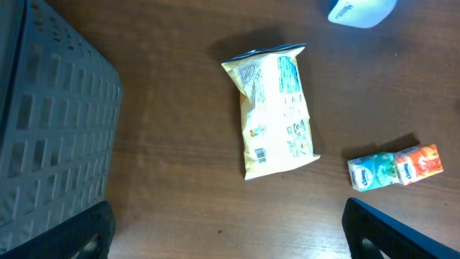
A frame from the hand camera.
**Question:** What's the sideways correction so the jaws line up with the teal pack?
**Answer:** 24.2 cm right

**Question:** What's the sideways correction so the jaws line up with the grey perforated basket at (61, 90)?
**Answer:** 15.7 cm left

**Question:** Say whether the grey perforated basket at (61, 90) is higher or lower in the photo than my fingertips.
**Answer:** higher

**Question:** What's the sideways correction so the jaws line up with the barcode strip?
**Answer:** 4.7 cm right

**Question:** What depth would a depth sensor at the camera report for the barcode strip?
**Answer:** 38.7 cm

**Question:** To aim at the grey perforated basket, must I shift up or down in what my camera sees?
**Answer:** up

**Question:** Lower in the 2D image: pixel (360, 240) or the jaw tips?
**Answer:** pixel (360, 240)

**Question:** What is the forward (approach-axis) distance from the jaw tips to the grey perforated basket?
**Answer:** 13.7 cm

